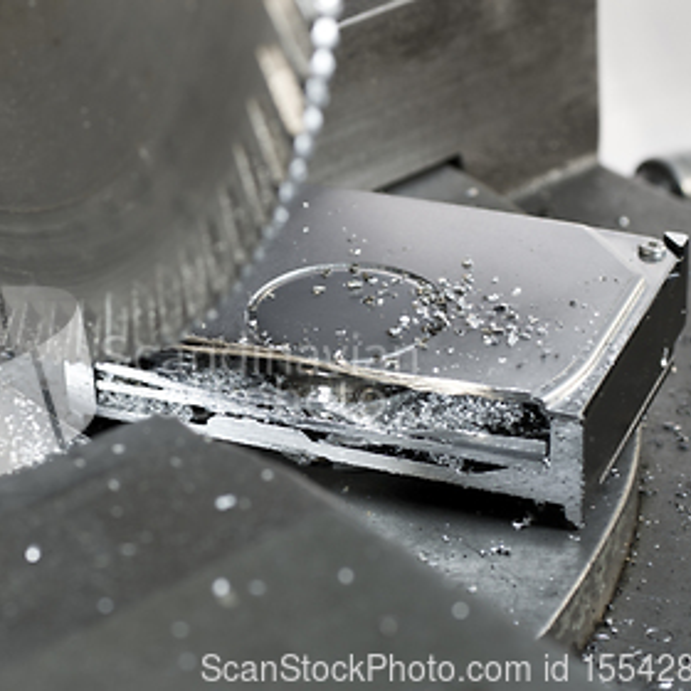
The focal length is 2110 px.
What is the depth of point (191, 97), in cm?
29.2
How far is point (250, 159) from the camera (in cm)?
29.2
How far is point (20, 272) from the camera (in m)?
0.336
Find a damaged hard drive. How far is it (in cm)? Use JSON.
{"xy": [428, 344], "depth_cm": 37.8}
